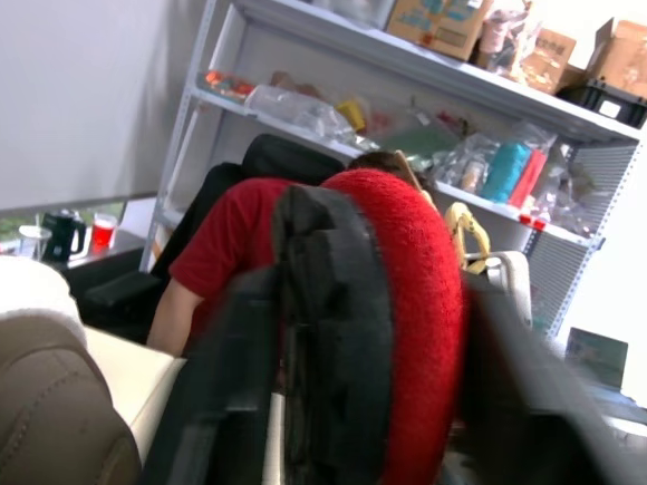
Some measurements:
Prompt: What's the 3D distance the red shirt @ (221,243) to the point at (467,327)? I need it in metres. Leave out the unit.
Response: 0.864

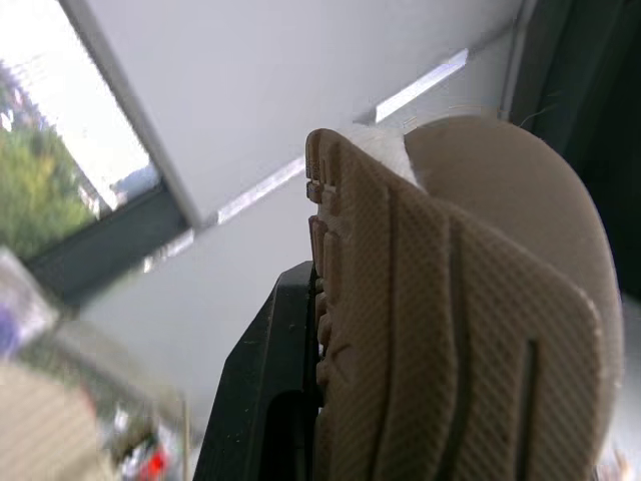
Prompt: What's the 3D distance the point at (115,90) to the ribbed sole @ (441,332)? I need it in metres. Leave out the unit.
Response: 0.979

